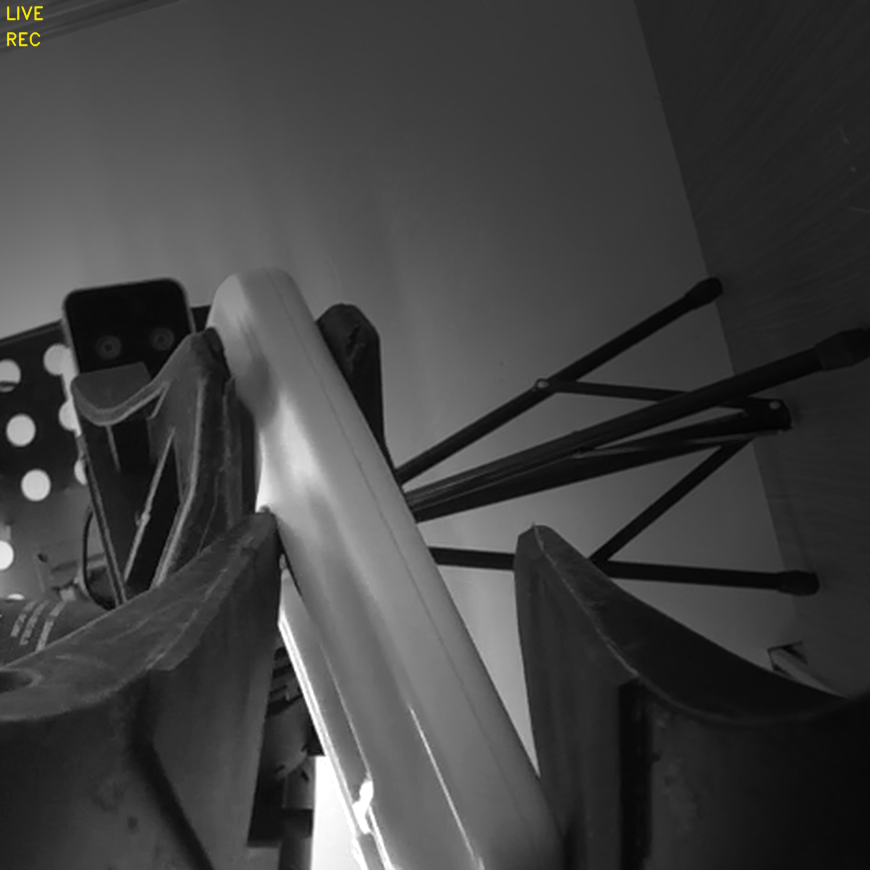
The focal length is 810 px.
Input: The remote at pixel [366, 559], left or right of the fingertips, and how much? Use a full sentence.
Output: The sideways correction needed to align the end effector with the remote at pixel [366, 559] is 0.5 cm left.
